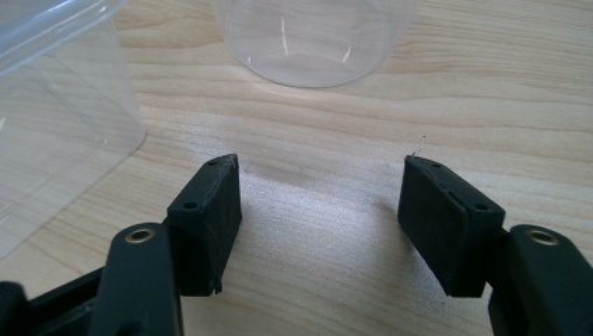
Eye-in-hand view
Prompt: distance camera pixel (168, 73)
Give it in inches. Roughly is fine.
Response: 6 in.

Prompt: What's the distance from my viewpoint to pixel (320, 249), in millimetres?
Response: 103 mm.

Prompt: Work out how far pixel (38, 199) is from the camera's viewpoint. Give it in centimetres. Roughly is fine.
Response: 11 cm.

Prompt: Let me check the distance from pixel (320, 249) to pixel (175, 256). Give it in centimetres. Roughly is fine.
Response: 5 cm.

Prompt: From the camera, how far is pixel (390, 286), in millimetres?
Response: 97 mm.

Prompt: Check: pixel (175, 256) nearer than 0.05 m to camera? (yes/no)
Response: No.

